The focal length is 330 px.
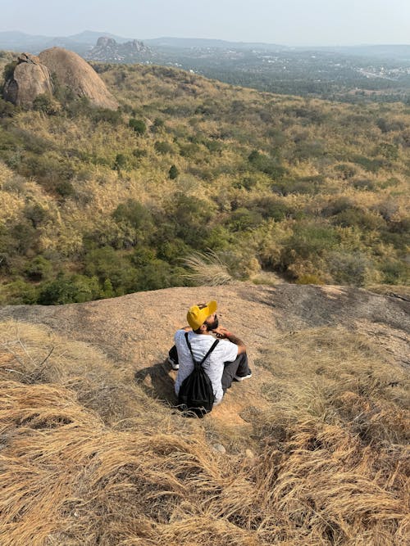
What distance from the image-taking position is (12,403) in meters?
2.33

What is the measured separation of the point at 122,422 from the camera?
8.12 ft

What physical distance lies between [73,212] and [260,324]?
9.30 metres

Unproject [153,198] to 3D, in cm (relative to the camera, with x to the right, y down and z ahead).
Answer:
(-210, -305, 1360)

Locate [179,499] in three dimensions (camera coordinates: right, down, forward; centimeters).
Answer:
(-14, 128, 187)

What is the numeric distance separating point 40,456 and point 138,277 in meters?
6.62

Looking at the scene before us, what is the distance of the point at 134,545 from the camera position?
1590 mm

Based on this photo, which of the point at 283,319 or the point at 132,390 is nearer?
the point at 132,390

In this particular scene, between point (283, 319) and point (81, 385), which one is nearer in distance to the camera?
point (81, 385)

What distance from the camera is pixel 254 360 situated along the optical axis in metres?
4.15

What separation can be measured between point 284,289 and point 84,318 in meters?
3.74

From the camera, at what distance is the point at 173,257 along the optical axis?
1027 centimetres

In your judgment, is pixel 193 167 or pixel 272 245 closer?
pixel 272 245

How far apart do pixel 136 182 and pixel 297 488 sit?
559 inches

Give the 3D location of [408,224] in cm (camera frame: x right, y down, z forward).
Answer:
(791, -188, 1290)

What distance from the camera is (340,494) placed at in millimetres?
1951

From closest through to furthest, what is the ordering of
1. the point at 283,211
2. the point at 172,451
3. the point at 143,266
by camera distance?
1. the point at 172,451
2. the point at 143,266
3. the point at 283,211

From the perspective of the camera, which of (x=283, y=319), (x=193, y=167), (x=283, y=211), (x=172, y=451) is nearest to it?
(x=172, y=451)

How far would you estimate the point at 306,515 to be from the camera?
186 centimetres

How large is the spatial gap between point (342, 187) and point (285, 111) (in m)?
21.9

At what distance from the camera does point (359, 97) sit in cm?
7350

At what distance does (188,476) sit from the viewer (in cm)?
201

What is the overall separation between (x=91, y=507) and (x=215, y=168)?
17.9 metres
